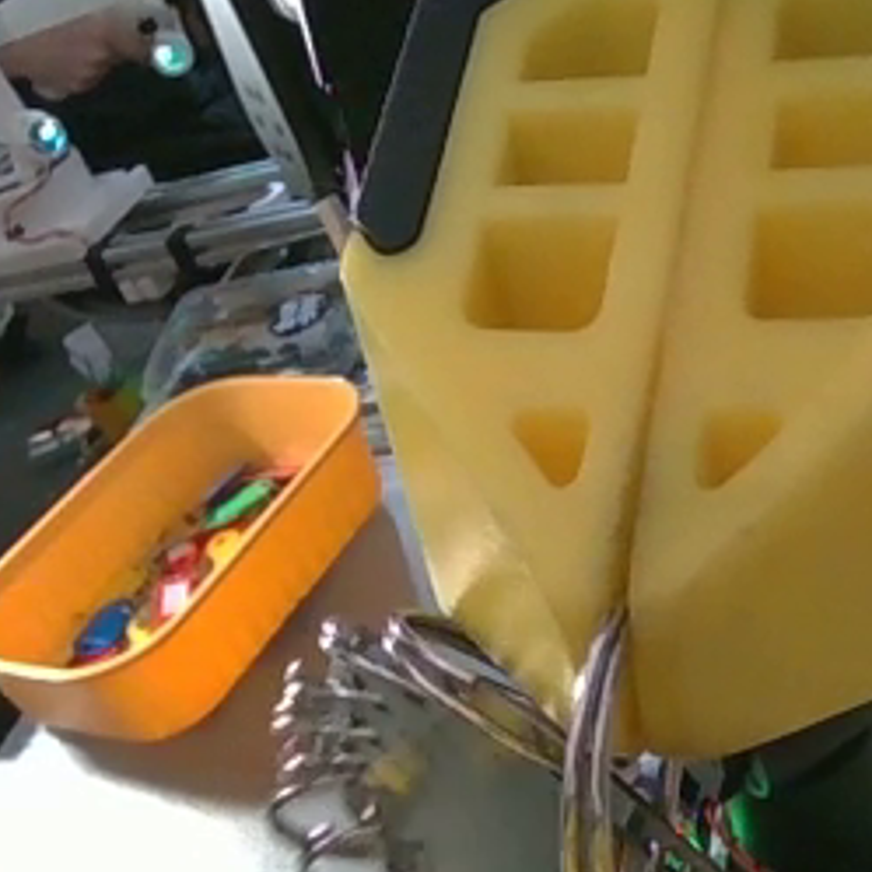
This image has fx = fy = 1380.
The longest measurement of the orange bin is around twenty-five centimetres.
